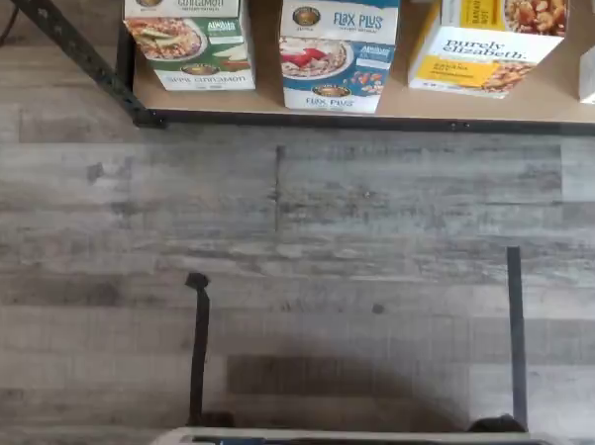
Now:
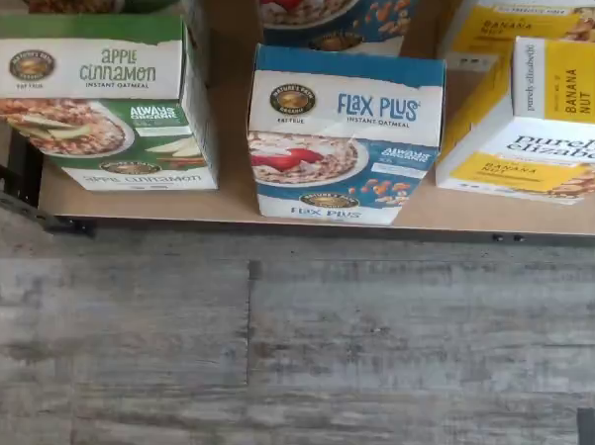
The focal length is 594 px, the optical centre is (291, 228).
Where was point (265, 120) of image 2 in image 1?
[290, 29]
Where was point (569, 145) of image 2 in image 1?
[480, 46]
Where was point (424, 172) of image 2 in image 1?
[388, 64]
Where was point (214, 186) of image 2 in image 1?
[253, 86]
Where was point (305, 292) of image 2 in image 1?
[316, 168]
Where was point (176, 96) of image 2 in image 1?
[236, 15]
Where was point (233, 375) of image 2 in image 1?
[266, 224]
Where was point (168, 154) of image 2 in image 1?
[226, 58]
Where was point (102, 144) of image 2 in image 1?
[185, 50]
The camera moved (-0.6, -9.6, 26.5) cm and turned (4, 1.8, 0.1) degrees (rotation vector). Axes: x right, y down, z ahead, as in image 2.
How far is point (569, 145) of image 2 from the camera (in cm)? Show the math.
Same point in image 1: (480, 46)
Lens distortion: small
Corrected for the turn = (480, 46) rotated by (-4, -1.8, -0.1) degrees = (456, 92)
Disparity in x = 456 - 569 = -113 px
Pixels from centre = 456 - 291 = 165 px
Depth = (focal length × move right - pixels from centre × move ahead) / disparity = (594 × (-0.6) - 165 × 26.5) / (-113) = (-356.4 - 4372.5) / (-113) = -4728.9 / (-113) = 41.8 cm
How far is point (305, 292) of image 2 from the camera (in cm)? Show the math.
Same point in image 1: (316, 168)
Lens distortion: small
Corrected for the turn = (316, 168) rotated by (-4, -1.8, -0.1) degrees = (297, 210)
Disparity in y = 210 - 292 = -82 px
Pixels from centre = 210 - 228 = -18 px
Depth = (focal length × move down - pixels from centre × move ahead) / disparity = (594 × (-9.6) - (-18) × 26.5) / (-82) = (-5702.4 - (-477)) / (-82) = -5225.4 / (-82) = 63.7 cm
